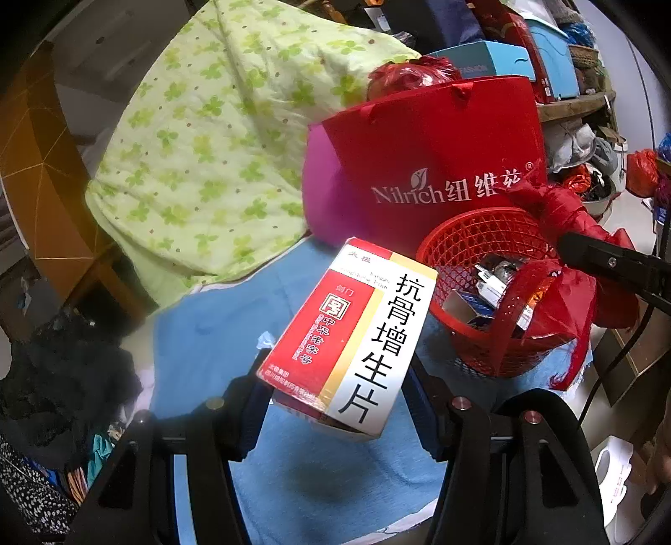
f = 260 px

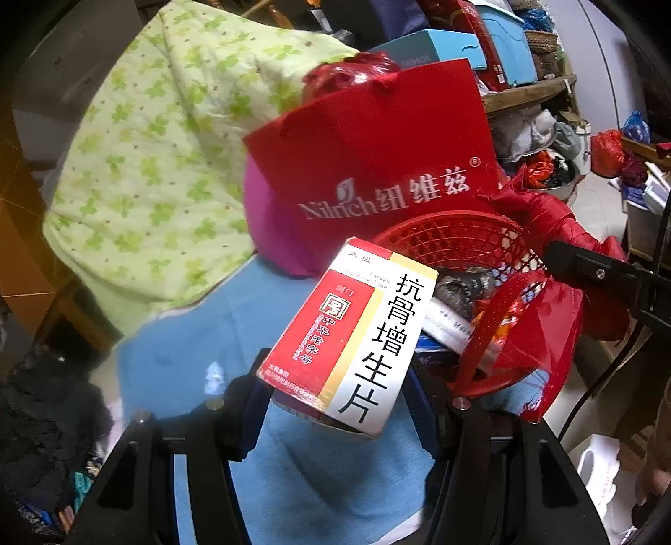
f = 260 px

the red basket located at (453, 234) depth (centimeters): 31
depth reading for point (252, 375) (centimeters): 9
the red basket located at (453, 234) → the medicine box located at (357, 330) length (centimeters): 28
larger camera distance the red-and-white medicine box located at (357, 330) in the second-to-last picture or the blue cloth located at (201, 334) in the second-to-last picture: blue cloth
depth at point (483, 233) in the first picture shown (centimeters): 34
